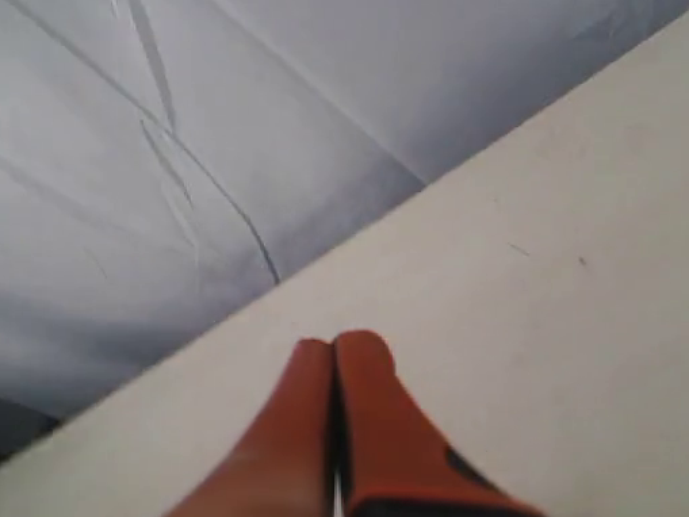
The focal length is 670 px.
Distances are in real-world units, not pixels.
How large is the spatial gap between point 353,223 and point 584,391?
371 millimetres

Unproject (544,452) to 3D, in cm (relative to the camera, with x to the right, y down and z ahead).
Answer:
(12.0, 11.6, 41.7)

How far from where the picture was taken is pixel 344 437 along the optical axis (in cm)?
10.0

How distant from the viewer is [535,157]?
568mm

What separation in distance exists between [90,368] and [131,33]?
510 millimetres

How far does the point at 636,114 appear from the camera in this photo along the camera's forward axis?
51.8cm

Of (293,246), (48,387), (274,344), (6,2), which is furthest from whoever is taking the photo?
(48,387)

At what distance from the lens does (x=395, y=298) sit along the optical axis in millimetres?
588

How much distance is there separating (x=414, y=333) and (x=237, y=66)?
281 millimetres

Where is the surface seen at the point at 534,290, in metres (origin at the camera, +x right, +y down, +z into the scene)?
(0.137, 0.023, 0.491)

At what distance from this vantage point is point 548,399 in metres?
0.435

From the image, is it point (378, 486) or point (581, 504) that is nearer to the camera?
point (378, 486)

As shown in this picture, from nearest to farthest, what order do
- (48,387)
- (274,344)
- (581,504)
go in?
(581,504) < (274,344) < (48,387)

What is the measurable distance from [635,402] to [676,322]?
0.054m

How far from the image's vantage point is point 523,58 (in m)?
0.614

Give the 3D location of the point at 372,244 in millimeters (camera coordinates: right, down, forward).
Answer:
(28, -14, 656)

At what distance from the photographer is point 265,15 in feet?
1.821

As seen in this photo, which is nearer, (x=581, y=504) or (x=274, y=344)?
(x=581, y=504)

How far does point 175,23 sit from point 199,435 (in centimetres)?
39.2

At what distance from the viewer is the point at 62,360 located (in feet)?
2.900

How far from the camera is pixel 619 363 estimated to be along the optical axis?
0.416 m

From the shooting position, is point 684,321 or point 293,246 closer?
point 684,321

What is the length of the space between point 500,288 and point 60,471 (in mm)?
607
